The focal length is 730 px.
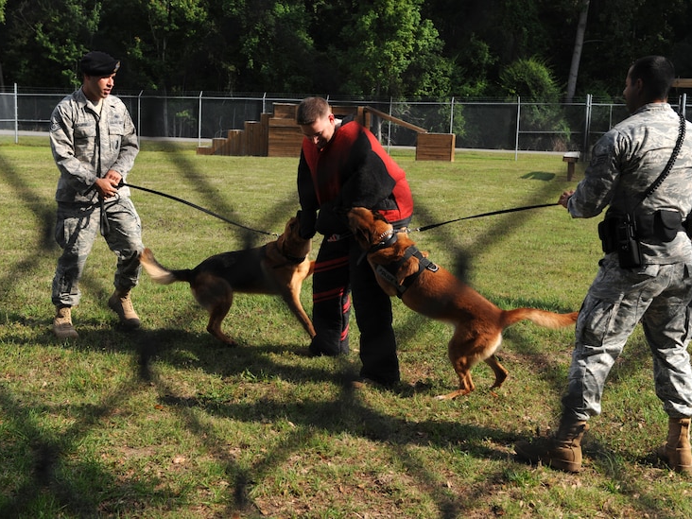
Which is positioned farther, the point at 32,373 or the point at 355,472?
the point at 32,373

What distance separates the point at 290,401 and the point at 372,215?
35.7 inches

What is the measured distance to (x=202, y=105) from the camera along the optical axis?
154 cm

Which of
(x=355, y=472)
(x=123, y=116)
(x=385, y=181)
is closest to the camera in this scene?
(x=355, y=472)

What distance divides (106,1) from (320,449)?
200 centimetres

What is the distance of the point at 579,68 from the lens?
108 cm

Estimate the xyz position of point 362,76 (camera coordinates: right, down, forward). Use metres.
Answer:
(0.02, -0.27, 1.09)

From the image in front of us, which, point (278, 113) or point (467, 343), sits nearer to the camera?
point (278, 113)

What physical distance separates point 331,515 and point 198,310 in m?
2.54

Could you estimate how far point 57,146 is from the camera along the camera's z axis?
3.66 meters

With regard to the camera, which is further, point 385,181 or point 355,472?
point 385,181

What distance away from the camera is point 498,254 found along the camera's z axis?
6.65m

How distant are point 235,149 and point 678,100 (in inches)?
90.1

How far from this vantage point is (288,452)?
2743 mm

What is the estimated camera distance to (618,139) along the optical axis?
2.33m

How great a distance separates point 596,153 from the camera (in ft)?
7.72

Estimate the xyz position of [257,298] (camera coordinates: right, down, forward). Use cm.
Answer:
(-60, 26, 494)

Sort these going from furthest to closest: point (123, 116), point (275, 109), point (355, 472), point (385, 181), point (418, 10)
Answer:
point (123, 116)
point (385, 181)
point (355, 472)
point (275, 109)
point (418, 10)

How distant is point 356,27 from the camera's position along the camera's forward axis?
3.39 ft

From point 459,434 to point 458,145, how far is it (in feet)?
36.5

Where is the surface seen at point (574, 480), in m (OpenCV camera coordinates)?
(0.80, 0.77, 2.59)

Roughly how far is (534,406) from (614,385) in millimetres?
471

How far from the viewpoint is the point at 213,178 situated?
134 inches
